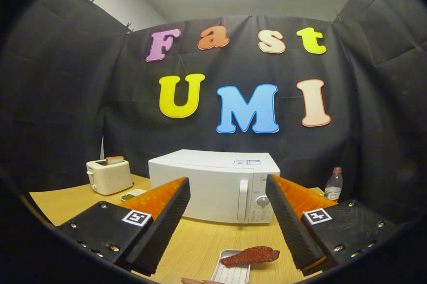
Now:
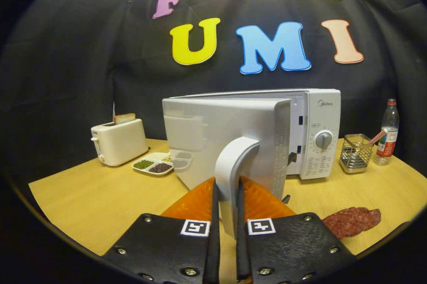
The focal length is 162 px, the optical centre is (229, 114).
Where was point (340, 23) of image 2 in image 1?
[315, 84]
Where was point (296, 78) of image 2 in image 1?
[264, 139]
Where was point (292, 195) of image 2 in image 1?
[237, 233]
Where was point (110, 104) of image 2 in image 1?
[100, 137]
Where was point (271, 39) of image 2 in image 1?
[247, 102]
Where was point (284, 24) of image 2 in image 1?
[261, 87]
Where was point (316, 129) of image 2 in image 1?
[257, 195]
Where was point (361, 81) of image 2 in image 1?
[323, 142]
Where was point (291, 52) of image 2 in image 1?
[263, 116]
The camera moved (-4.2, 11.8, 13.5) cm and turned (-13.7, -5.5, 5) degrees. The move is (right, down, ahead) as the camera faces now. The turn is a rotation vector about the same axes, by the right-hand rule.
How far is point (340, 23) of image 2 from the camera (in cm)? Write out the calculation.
In image 1: (315, 84)
Lens distortion: too large to triangulate
Depth by eye ≈ 55.0 cm
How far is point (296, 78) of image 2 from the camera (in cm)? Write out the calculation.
In image 1: (264, 139)
Lens distortion: too large to triangulate
Depth by eye ≈ 67.0 cm
